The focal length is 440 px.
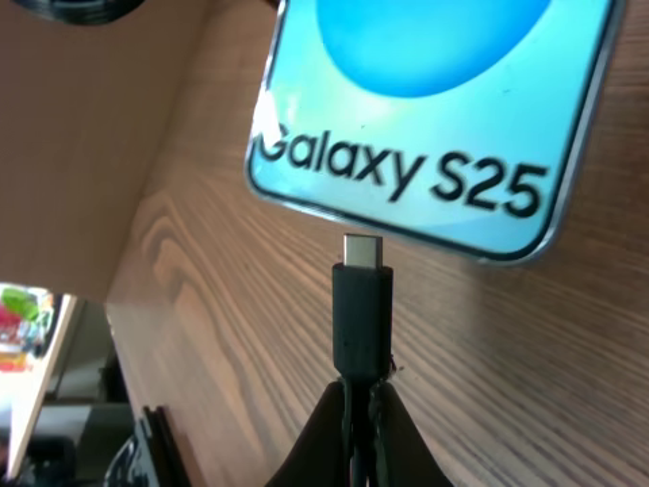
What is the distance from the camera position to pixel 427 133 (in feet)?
0.258

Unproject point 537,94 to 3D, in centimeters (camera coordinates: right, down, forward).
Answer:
(3.4, -2.4, 6.8)

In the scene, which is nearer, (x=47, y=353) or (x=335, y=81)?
(x=335, y=81)

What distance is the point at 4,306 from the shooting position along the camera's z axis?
1.772 meters

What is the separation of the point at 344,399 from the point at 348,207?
37 mm

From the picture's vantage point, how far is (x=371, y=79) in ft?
0.283

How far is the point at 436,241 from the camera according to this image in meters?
0.077

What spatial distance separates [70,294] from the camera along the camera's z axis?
2.470 ft

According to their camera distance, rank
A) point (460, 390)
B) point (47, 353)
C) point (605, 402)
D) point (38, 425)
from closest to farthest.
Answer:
point (605, 402)
point (460, 390)
point (47, 353)
point (38, 425)

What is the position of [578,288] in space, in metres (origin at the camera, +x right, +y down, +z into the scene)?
(0.097, 0.017, 0.159)

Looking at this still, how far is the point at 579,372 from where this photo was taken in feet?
0.498

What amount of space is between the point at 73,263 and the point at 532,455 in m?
0.752

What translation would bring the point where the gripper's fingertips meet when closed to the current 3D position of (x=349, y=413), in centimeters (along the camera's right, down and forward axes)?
(-0.3, -0.2, -1.0)

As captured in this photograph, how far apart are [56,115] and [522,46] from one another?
753mm

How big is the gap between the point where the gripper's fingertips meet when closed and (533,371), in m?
0.104

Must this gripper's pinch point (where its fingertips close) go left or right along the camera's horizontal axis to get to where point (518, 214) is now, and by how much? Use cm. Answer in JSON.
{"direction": "right", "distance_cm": 2.3}

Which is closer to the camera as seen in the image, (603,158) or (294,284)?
(603,158)

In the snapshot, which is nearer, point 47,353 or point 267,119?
point 267,119

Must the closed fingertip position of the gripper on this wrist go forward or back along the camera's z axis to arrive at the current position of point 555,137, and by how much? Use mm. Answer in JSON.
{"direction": "back", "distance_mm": 29}

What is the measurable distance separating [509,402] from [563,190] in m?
0.134

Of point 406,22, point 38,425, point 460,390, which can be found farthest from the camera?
point 38,425

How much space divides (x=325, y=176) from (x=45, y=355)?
202.0cm

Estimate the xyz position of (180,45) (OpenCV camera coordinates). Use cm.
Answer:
(-22.9, -31.8, 72.0)

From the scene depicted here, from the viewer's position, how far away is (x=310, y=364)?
282 mm

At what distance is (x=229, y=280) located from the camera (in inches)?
16.04

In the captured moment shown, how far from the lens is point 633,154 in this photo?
0.154 meters

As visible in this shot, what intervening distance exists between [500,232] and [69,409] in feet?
7.445
